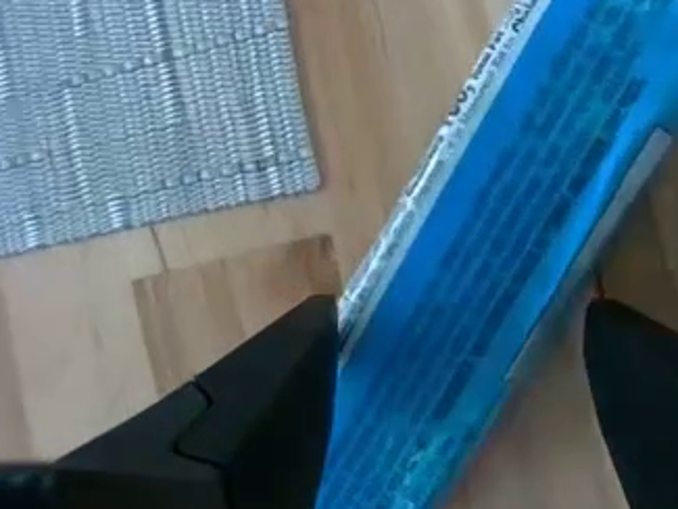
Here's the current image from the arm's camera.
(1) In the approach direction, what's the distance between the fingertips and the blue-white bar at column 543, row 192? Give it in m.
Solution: 0.005 m forward.
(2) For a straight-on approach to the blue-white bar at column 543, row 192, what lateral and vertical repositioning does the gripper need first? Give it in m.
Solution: I'd say 0.011 m right and 0.022 m up.
